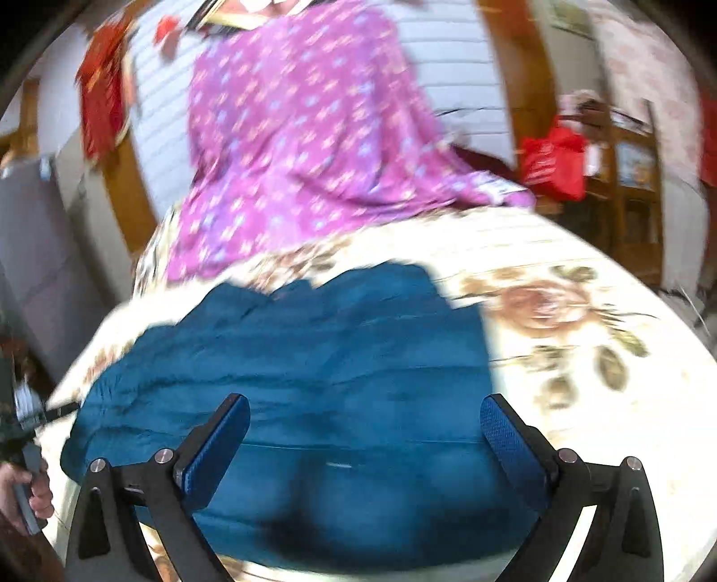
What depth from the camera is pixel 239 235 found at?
782 millimetres

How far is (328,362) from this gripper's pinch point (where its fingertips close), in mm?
91

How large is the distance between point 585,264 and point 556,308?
0.576 feet

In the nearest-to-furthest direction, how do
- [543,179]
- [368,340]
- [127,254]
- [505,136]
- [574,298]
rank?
[368,340], [574,298], [543,179], [505,136], [127,254]

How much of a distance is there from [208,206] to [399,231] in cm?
64.0

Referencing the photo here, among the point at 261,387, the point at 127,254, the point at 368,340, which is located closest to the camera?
the point at 261,387

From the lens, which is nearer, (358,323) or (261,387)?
(261,387)

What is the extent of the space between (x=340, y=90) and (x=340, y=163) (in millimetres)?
295

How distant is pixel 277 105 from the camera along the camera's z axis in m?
0.78

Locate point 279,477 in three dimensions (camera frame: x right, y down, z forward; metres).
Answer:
(-0.048, 0.094, 0.138)

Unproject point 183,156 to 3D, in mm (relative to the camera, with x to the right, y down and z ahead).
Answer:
(-844, -768, 942)

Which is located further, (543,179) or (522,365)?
(543,179)

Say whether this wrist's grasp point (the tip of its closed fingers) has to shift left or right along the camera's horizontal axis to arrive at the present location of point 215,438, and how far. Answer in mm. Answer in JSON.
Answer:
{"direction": "left", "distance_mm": 49}

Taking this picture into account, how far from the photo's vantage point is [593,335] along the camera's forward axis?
9.32 inches

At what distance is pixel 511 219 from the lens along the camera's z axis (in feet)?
1.93

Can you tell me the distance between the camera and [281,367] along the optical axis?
217 mm

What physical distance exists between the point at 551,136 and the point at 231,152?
1298mm

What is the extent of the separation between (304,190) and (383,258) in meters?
0.57

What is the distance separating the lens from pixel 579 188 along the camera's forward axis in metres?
0.69

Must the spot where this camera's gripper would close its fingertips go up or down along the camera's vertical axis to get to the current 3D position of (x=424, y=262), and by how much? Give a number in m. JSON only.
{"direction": "up", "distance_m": 0.135}

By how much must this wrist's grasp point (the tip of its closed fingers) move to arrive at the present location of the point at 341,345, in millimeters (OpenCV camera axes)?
(-17, -14, 100)

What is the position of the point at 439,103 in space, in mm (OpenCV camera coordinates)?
(327, -890, 857)

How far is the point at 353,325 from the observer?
25.0cm

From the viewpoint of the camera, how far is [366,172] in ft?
2.93

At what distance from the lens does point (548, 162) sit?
76.1cm

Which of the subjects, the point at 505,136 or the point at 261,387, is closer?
the point at 261,387

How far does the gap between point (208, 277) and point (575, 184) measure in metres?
1.28
